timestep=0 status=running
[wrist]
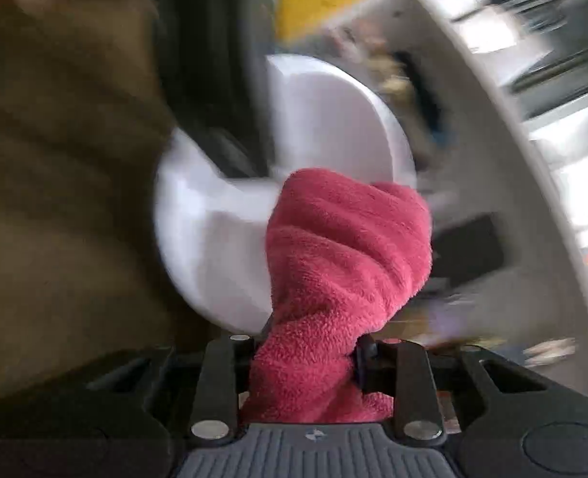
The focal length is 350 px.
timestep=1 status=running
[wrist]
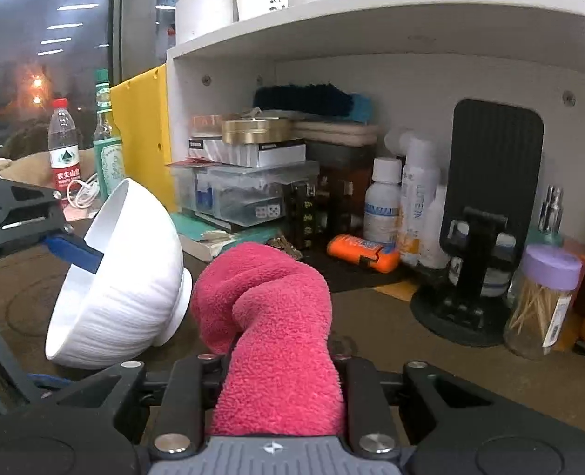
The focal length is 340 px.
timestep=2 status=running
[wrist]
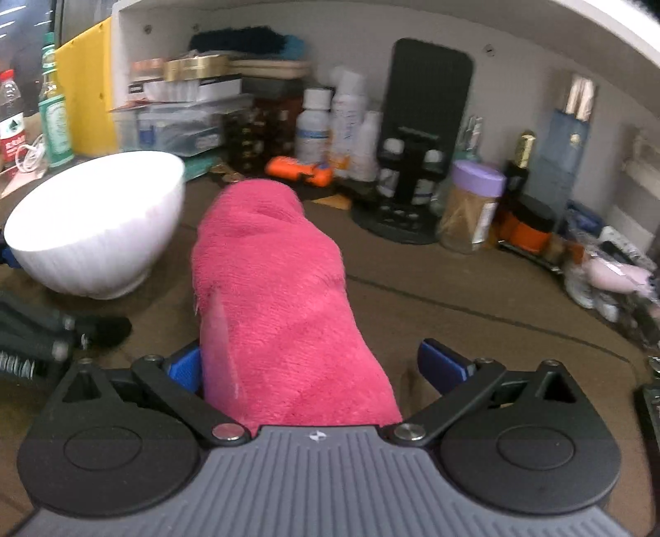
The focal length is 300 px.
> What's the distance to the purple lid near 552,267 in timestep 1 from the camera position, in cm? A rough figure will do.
18 cm.
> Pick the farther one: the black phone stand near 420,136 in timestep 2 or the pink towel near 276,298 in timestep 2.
The black phone stand.
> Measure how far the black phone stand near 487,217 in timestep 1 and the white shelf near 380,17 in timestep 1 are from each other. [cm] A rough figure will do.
17 cm.
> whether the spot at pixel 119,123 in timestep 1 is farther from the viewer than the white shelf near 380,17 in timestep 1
Yes.
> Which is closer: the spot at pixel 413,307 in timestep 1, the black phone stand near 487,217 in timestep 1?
The black phone stand near 487,217 in timestep 1.
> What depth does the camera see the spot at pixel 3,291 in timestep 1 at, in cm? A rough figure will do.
27 cm.
